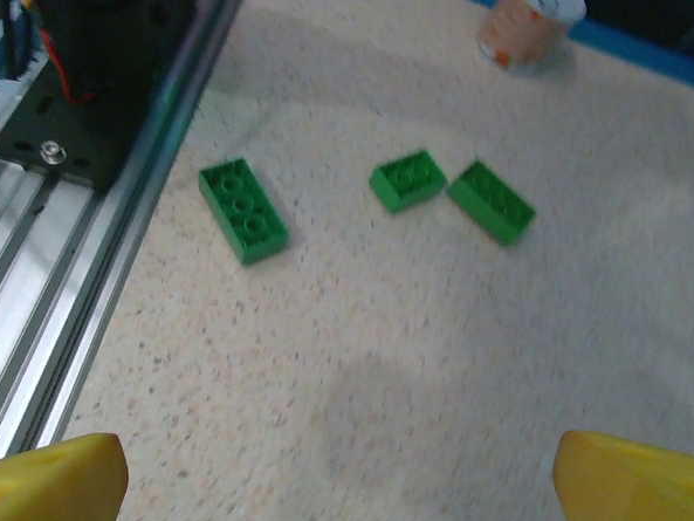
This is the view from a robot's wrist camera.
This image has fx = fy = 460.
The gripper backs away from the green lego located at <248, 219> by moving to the right.
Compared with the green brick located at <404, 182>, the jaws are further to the left in the image.
